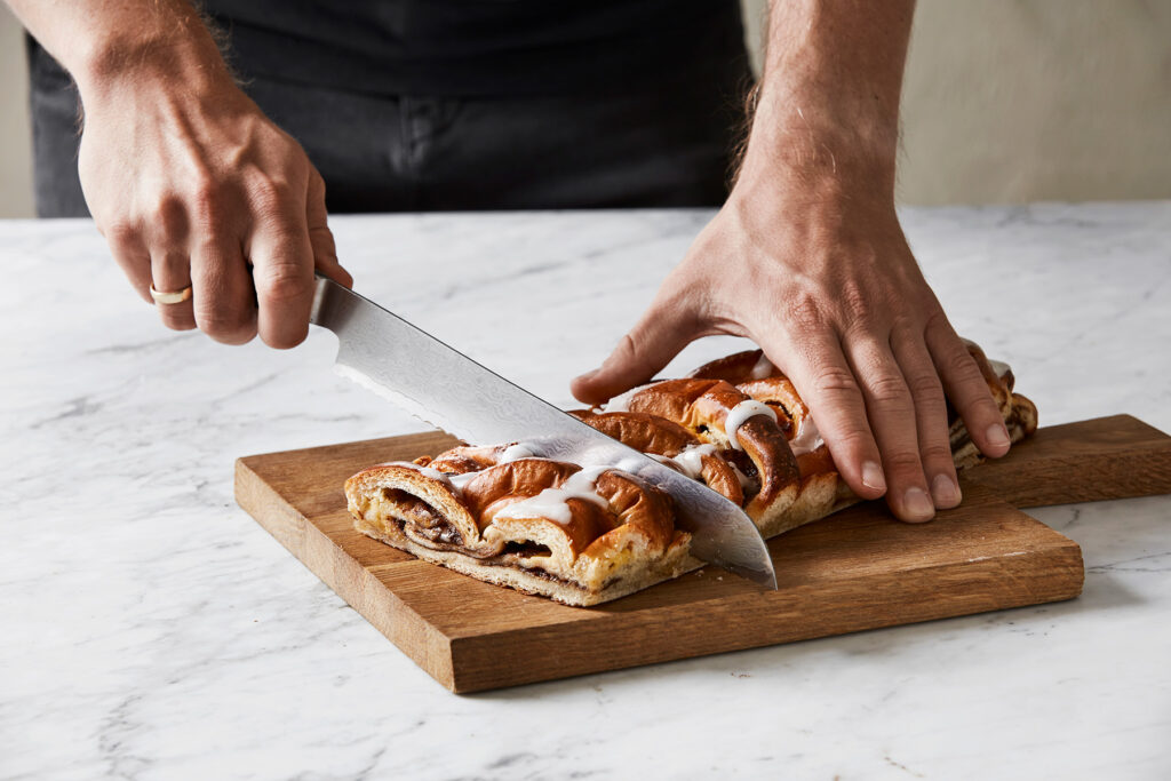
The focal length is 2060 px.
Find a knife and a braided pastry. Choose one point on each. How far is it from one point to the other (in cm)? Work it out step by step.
Knife: pixel (517, 421), depth ~ 88.1 cm
Braided pastry: pixel (622, 507), depth ~ 81.3 cm
Gap in the image plane ~ 5.5 cm
Depth gap = 88.1 - 81.3 = 6.8 cm
Straight-line distance = sqrt(gap in the image plane**2 + depth gap**2) = sqrt(5.5**2 + 6.8**2) = 8.7 cm
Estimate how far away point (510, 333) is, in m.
1.23
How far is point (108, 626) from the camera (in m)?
0.81
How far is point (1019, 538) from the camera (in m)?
0.84
